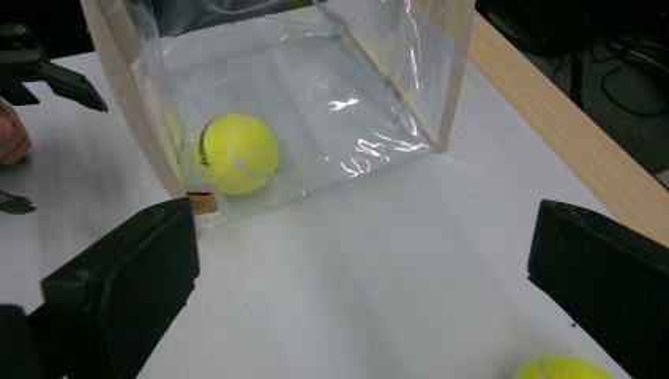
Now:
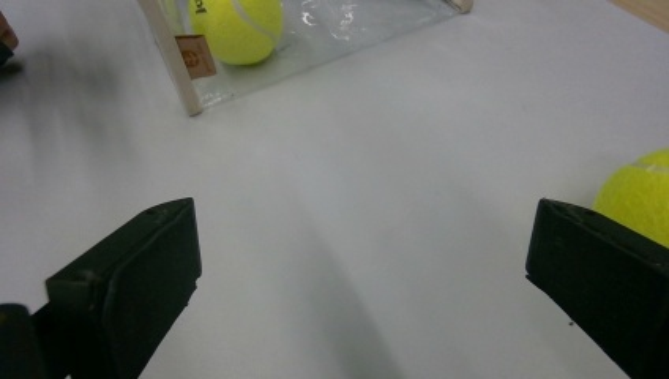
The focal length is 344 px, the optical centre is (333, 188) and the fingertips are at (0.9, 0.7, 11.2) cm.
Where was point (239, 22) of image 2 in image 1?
[238, 176]
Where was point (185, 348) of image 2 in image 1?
out of view
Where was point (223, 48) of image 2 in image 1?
[225, 185]
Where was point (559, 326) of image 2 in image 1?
out of view
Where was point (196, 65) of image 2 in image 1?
[201, 207]
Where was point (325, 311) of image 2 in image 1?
out of view
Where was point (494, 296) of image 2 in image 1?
out of view
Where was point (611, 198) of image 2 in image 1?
out of view
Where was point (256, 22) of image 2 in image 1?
[252, 174]
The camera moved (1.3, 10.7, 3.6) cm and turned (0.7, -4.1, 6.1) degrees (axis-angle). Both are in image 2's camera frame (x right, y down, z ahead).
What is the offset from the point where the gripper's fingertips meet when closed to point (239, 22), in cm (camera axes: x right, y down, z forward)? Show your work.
In image 1: (238, 176)
Lens distortion: small
Corrected for the turn = (238, 176) rotated by (-0.7, 4.1, -6.1) degrees = (263, 189)
Shift in y = 189 - 22 = 167 px
Pixels from centre = 189 - 188 = 1 px
Depth = (focal length × move down - pixels from centre × move ahead) / shift = (344 × 10.7 - 1 × 3.6) / 167 = (3680.8 - 3.6) / 167 = 3677.2 / 167 = 22.0 cm
Right of the camera = (x - centre x) × depth / focal length = (239 - 333) × 22.0 / 344 = -6.0 cm
Down from the camera = (y - centre y) × depth / focal length = (22 - 188) × 22.0 / 344 = -10.6 cm
From the fingertips = (right, down, depth) - fingertips = (-6.0, -10.6, 22.0) - (0.9, 0.7, 11.2) = (-6.9, -11.3, 10.8) cm
Is that point where the fingertips would close? no
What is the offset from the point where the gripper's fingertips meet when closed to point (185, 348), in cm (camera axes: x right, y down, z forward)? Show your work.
In image 1: out of view, so can't triangulate
Depth ≈ 16.7 cm
Right of the camera = (x - centre x) × depth / focal length = (185 - 333) × 16.7 / 344 = -7.2 cm
Down from the camera = (y - centre y) × depth / focal length = (348 - 188) × 16.7 / 344 = 7.8 cm
From the fingertips = (right, down, depth) - fingertips = (-7.2, 7.8, 16.7) - (0.9, 0.7, 11.2) = (-8.1, 7.1, 5.5) cm
Is that point where the fingertips would close? no
